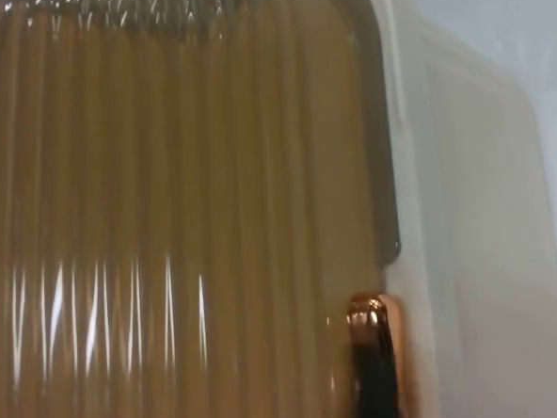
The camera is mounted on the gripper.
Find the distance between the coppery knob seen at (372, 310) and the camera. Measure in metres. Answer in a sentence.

The coppery knob seen at (372, 310) sits about 0.161 metres away.

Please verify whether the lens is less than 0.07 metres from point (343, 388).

No.

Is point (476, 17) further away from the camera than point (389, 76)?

Yes.

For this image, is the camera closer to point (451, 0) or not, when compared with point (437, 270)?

No.

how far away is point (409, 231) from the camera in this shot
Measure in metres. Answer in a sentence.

I'd say 0.168 metres.

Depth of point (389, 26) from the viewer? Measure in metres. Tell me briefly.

Maybe 0.187 metres.

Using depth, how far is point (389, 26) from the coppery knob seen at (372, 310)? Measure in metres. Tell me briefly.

~0.090 metres

